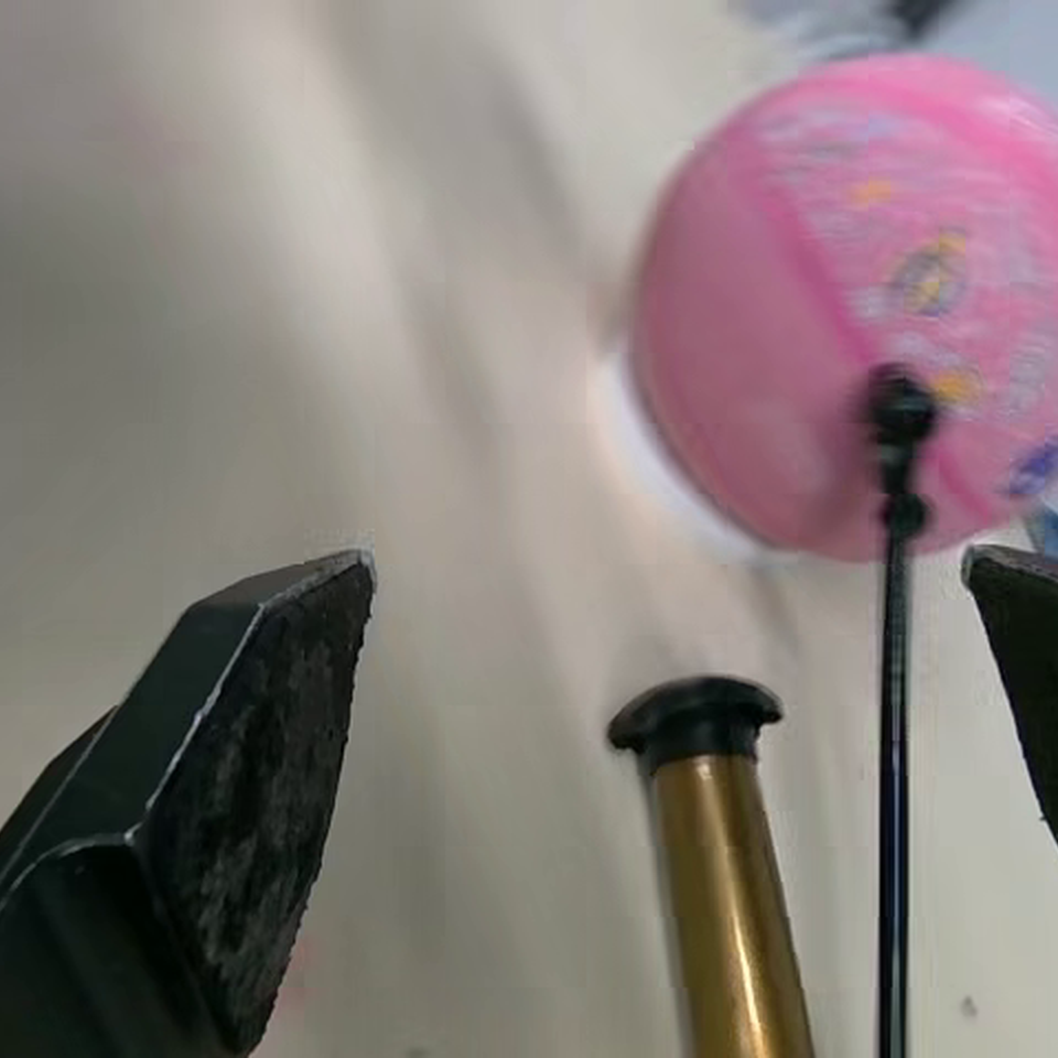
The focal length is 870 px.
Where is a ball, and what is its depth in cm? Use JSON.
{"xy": [895, 331], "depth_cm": 23.8}
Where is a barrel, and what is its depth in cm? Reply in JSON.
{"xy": [728, 884], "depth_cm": 22.7}
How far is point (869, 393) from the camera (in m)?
0.24
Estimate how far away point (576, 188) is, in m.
0.42
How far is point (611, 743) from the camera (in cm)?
25.4
